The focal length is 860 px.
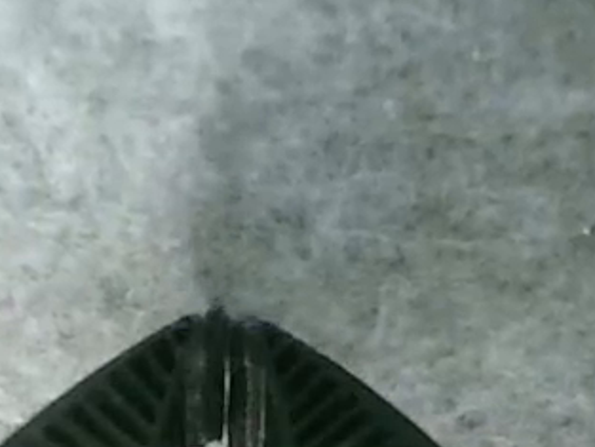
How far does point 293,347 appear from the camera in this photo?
11.7 cm

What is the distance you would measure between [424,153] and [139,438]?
0.159ft

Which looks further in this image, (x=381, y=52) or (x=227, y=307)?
(x=227, y=307)

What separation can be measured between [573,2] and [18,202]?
0.074 metres

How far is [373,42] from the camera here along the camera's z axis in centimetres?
10.1

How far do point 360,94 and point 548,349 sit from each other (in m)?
0.047

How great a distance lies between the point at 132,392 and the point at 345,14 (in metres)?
0.053

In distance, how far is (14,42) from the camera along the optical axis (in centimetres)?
10.2

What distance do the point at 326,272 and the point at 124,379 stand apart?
3.0 cm

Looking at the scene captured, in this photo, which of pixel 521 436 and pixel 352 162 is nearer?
pixel 352 162

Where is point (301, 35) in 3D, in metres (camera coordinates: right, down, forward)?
(0.000, -0.022, 0.101)

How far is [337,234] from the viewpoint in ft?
0.377

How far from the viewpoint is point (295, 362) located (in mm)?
114

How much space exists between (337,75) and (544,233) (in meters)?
0.035

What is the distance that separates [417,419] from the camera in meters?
0.132

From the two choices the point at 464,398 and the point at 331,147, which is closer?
the point at 331,147

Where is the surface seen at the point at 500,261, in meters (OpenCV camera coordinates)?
(0.027, 0.005, 0.116)

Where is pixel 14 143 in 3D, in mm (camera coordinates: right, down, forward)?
(-36, -10, 110)

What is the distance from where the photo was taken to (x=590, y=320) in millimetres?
121

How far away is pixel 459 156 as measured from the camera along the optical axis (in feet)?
0.355

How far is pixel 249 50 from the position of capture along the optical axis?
0.102m
